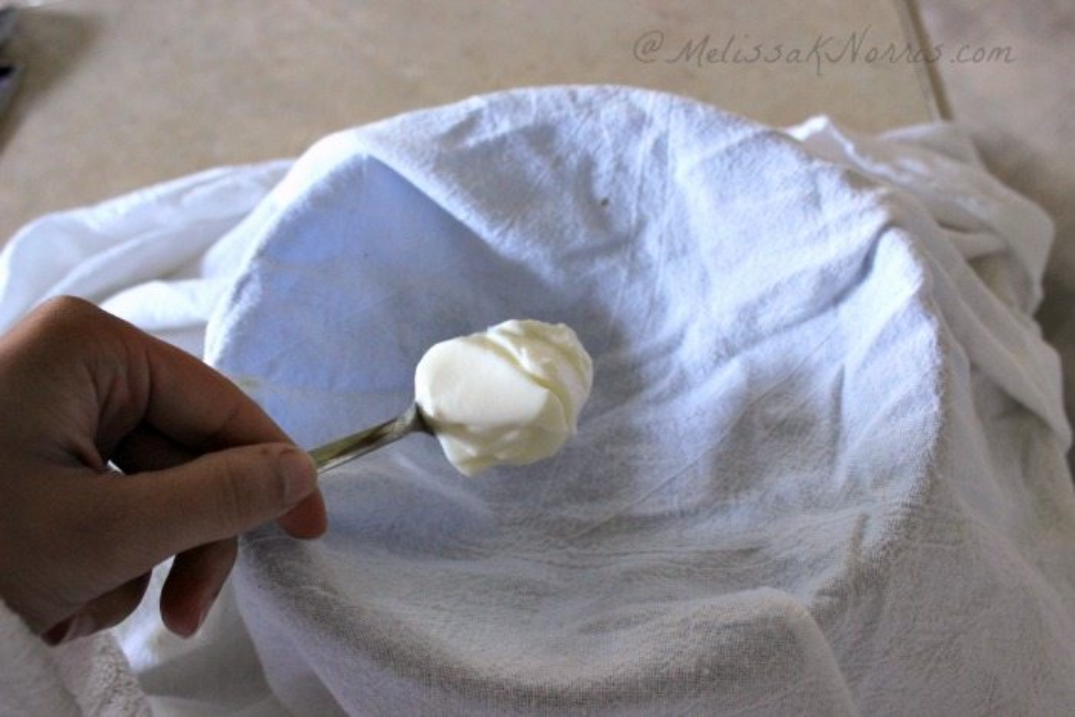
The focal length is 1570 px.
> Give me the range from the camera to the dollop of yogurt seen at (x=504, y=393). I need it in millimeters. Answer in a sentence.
From where the picture was taken, the dollop of yogurt seen at (x=504, y=393) is about 439 mm away.
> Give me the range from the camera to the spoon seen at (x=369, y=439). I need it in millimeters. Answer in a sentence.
From where the picture was taken, the spoon seen at (x=369, y=439) is about 438 mm away.
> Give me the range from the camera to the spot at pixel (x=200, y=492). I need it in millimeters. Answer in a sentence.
From where the picture was taken, the spot at pixel (x=200, y=492) is about 370 mm away.
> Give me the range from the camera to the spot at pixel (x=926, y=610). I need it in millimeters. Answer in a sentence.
From where the picture was taken, the spot at pixel (x=926, y=610) is about 414 mm away.
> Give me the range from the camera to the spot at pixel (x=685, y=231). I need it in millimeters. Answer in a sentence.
From where the picture was taken, the spot at pixel (x=685, y=231) is about 519 mm away.
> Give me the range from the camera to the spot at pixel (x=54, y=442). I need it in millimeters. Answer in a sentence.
From where the picture was taken, the spot at pixel (x=54, y=442) is about 369 mm away.
